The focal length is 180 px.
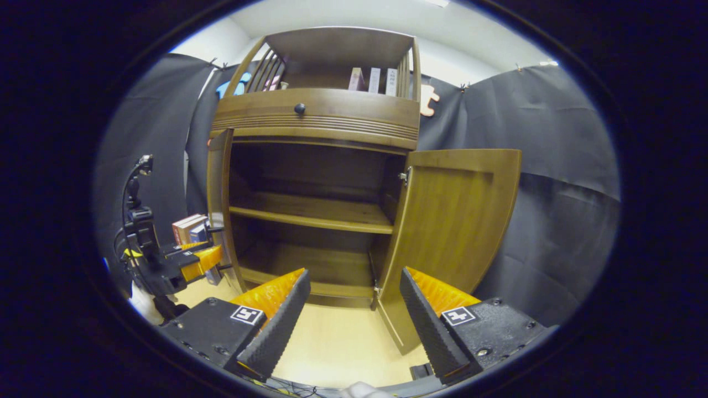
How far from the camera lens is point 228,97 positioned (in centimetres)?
29.0

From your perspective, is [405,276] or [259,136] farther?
[259,136]

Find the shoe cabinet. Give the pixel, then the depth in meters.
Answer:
(315,116), 0.321 meters

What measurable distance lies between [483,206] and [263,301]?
8.42 inches

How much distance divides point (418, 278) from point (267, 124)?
40.8 centimetres

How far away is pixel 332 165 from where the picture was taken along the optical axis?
2.173 ft

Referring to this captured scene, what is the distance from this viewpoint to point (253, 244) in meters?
0.643

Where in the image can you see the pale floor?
(337, 354)

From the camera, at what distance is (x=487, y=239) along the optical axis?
138 mm

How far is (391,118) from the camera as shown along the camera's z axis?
32.4 cm

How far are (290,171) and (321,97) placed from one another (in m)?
0.404

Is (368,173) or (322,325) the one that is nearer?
(322,325)

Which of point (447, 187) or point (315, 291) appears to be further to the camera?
point (315, 291)

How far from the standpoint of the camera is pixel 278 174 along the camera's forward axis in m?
0.651

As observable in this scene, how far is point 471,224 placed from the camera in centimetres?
16.6

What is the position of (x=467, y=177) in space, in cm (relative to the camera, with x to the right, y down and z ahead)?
(13.3, -3.5, 17.8)

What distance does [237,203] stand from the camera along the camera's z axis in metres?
0.445

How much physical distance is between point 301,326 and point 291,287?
42.1cm

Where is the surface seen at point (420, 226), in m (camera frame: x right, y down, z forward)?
(0.112, 0.045, 0.288)
